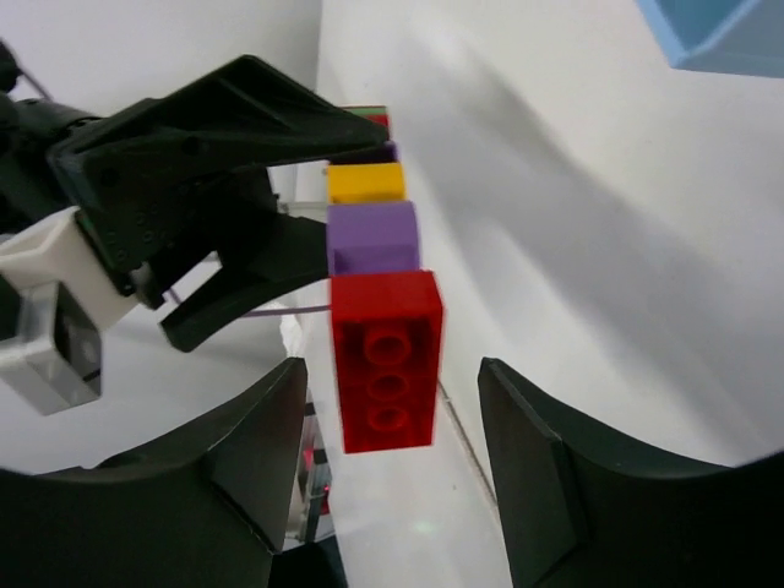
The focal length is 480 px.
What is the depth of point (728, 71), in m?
0.12
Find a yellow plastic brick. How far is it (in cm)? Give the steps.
Position in the image: (369, 183)
Endpoints: (327, 185), (403, 182)
Apparent size = √((403 − 327)² + (185 − 182)²) = 76 px
Actual size ≈ 3.0 cm
Depth = focal length × actual size ÷ apparent size = 480 × 3.0 ÷ 76 = 18.9 cm
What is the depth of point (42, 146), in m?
0.23
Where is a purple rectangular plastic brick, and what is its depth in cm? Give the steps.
Position in the image: (371, 238)
Endpoints: (328, 240), (418, 235)
Apparent size = √((418 − 328)² + (240 − 235)²) = 90 px
Actual size ≈ 3.1 cm
Depth = focal length × actual size ÷ apparent size = 480 × 3.1 ÷ 90 = 16.5 cm
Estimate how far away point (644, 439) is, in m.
0.23
